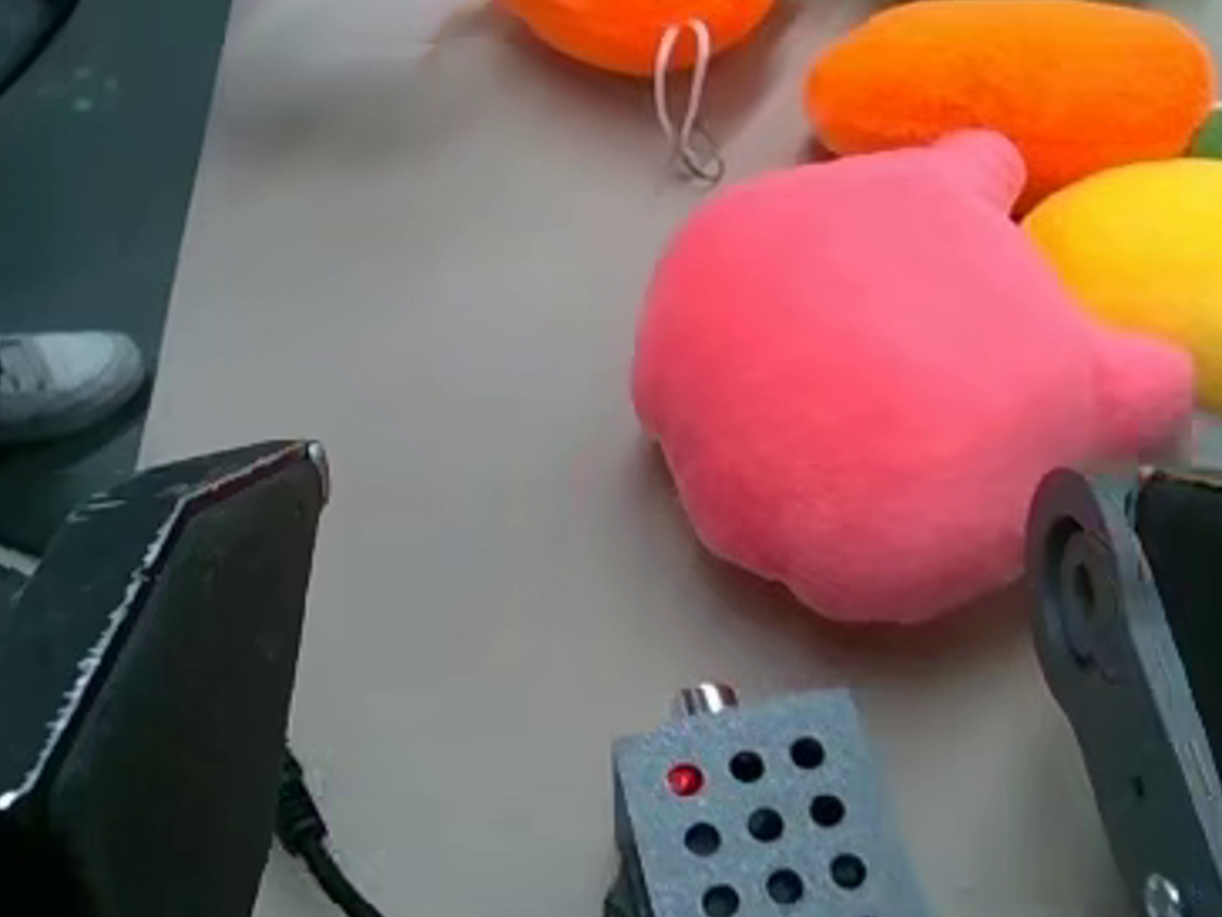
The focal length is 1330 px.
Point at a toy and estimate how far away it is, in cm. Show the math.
Location: (867, 371)
Edges: (695, 528), (1033, 245)
Apparent size = sqrt((1033 - 695)**2 + (528 - 245)**2) = 441 px
Actual size ~ 8.4 cm
Depth = focal length * actual size / apparent size = 1330 * 8.4 / 441 = 25.3 cm
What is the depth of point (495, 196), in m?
0.342
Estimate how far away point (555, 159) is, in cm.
35.2
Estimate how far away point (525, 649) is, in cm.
25.1
